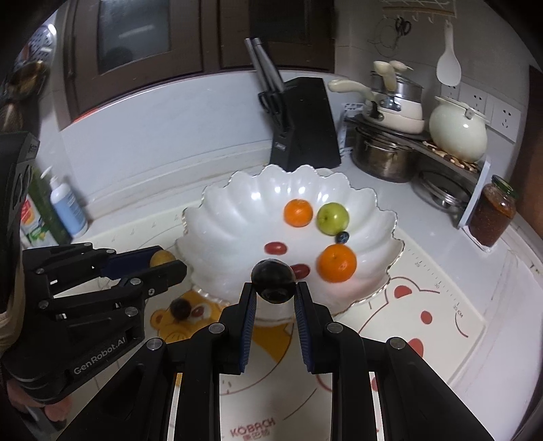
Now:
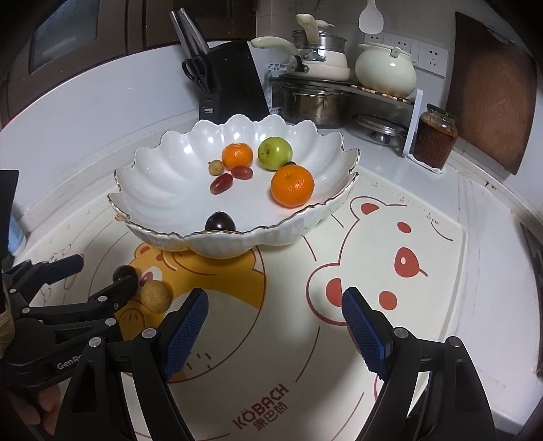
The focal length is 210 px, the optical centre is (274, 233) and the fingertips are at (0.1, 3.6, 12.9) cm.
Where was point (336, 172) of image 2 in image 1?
[380, 257]
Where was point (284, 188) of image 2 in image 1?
[328, 266]
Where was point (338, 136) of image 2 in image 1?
[393, 217]
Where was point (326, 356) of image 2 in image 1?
[311, 414]
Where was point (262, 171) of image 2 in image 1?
[318, 233]
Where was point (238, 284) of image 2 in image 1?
[269, 338]
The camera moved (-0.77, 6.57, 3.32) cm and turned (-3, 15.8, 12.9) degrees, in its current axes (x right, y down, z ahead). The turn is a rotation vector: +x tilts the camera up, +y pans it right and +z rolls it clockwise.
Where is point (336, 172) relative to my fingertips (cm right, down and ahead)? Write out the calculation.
Same point in image 1: (380, 257)
Lens distortion: too large to triangulate
Depth by eye ~ 23.2 cm
Right of the camera ~ 7.3 cm
Down from the camera ~ -7.2 cm
Offset = (right, down, depth) - fingertips = (7.3, -7.2, 23.2) - (0.1, 3.6, 12.9) = (7.2, -10.8, 10.3) cm
Between the fingers? no
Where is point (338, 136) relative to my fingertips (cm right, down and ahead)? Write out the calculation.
Same point in image 1: (393, 217)
Lens distortion: too large to triangulate
Depth by eye ~ 24.6 cm
Right of the camera ~ 8.5 cm
Down from the camera ~ -12.8 cm
Offset = (right, down, depth) - fingertips = (8.5, -12.8, 24.6) - (0.1, 3.6, 12.9) = (8.4, -16.4, 11.7) cm
Between the fingers? no
